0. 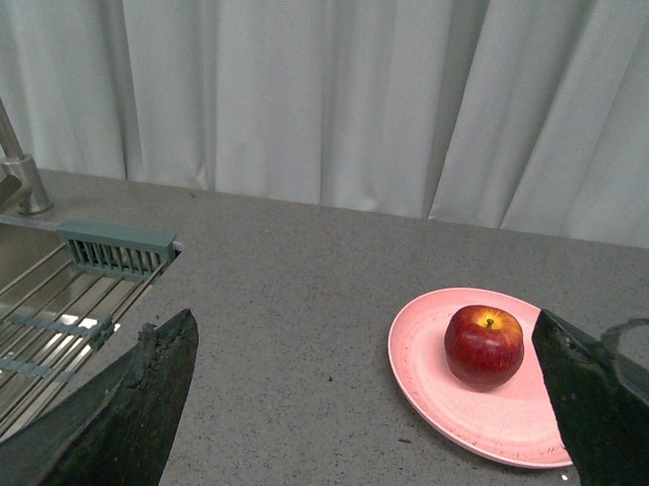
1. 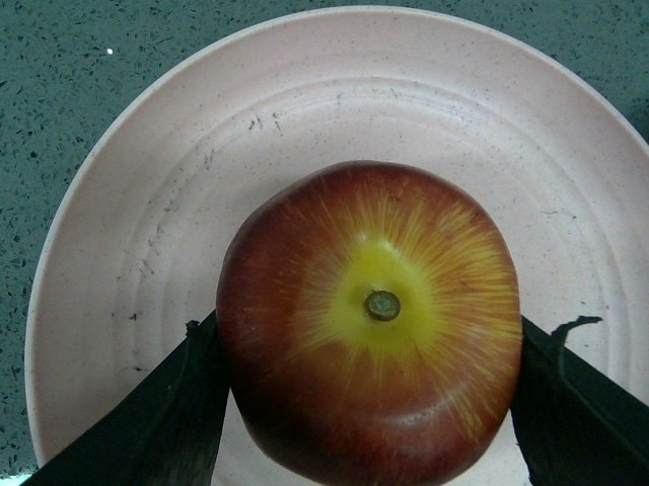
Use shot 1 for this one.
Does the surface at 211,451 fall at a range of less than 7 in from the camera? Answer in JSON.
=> {"value": true}
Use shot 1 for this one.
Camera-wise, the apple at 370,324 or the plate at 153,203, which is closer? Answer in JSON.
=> {"value": "apple"}
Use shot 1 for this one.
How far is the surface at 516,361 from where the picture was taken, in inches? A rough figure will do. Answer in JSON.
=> {"value_in": 3}
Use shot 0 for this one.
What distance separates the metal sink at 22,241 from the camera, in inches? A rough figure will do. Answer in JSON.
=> {"value_in": 27}
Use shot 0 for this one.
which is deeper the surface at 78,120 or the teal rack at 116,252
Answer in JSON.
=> {"value": "surface at 78,120"}
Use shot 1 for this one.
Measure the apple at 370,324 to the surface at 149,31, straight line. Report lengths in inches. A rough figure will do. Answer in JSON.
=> {"value_in": 7}
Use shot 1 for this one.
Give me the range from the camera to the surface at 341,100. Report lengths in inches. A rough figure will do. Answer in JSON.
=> {"value_in": 6}
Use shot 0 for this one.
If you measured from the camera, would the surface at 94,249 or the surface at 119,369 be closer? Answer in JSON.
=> {"value": "surface at 119,369"}
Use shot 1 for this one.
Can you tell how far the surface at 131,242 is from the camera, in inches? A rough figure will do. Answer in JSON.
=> {"value_in": 5}
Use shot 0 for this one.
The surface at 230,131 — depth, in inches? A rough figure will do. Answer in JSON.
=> {"value_in": 28}
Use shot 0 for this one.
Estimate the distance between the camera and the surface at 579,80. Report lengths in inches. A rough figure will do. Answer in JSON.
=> {"value_in": 22}
